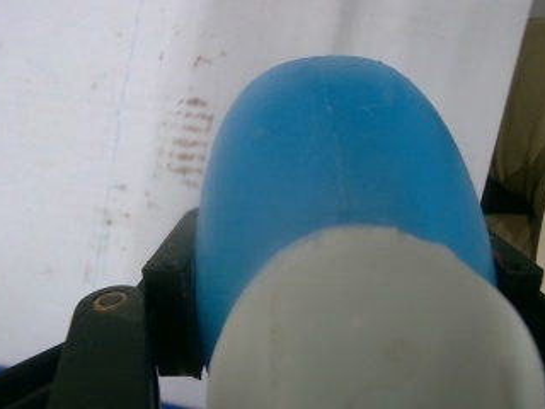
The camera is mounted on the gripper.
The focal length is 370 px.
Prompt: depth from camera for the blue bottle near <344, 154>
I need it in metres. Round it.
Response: 0.08 metres.

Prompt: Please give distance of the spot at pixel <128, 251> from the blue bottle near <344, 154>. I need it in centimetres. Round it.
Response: 28 centimetres.

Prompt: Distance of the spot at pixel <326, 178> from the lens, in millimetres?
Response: 80 millimetres.

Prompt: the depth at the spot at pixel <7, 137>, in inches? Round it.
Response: 13 inches.

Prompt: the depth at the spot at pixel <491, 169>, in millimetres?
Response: 411 millimetres.

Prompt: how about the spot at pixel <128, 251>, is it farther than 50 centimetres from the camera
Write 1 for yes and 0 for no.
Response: 0

